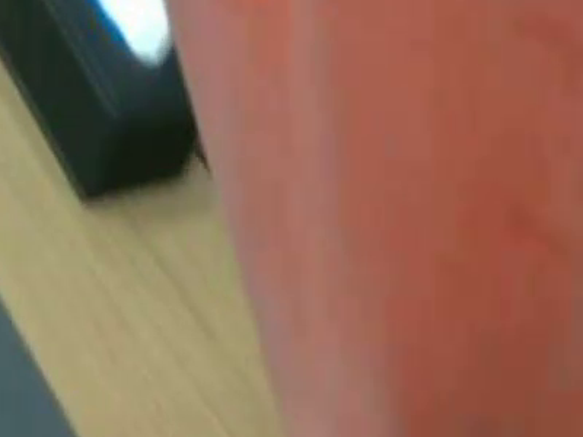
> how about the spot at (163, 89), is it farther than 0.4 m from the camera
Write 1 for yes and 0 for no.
1
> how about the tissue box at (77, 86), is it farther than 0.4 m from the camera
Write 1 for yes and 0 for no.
1
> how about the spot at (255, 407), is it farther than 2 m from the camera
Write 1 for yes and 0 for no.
0
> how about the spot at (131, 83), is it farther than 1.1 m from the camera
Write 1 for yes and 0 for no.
0
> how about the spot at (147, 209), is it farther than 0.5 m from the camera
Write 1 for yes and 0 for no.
1
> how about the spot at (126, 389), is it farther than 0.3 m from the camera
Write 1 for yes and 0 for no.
1
